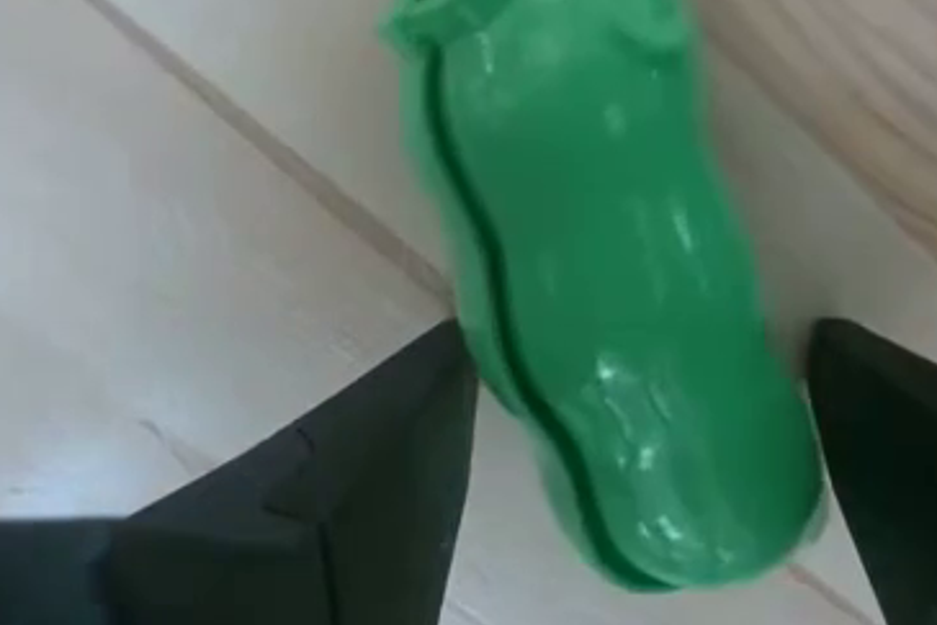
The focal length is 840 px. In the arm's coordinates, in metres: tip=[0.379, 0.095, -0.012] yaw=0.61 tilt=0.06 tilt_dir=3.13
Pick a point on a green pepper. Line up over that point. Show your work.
Green pepper: pixel (601, 255)
Spot straight below the gripper: (648, 351)
Error right in the image ≈ -0.006 m
Error up in the image ≈ 0.020 m
Image right, in the arm's axes = (cos(yaw), sin(yaw)) = (cos(0.61), sin(0.61)) = (0.820, 0.573)
Image up, in the arm's axes = (-sin(yaw), cos(yaw)) = (-0.573, 0.820)
Move = error right · image right + error up · image up = -0.006 · (0.820, 0.573) + 0.020 · (-0.573, 0.820) = (-0.016, 0.013) m
Target = tip + move = (0.379, 0.095) + (-0.016, 0.013) = (0.363, 0.108) m
Length of the move = √((-0.016)² + 0.013²) = 0.021 m
Lined up already (within 0.02 m)? 0.021 ≥ 0.02, so no
